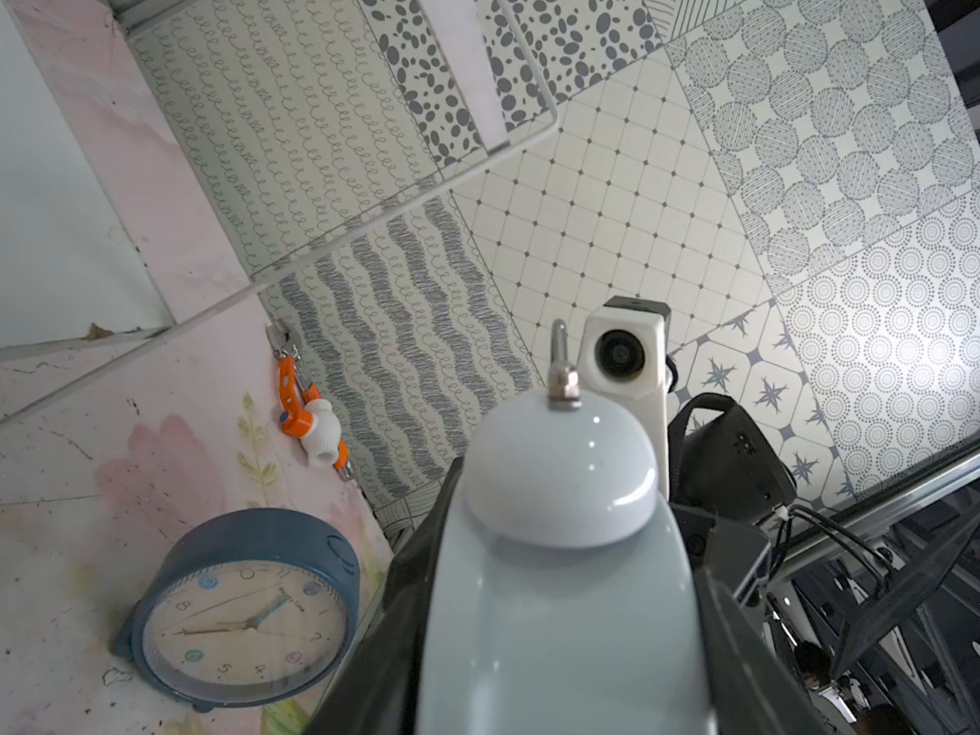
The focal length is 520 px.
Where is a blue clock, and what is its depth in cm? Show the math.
Location: (238, 629)
Endpoints: (192, 704), (309, 516)
Span in pixels = √((309 − 192)² + (704 − 516)²) = 221 px
Physical span ≈ 13.3 cm
Depth = focal length × physical span / span in pixels = 520 × 13.3 / 221 = 31.3 cm
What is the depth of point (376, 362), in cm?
73.2
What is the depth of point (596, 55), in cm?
69.8
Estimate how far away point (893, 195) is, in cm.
72.5
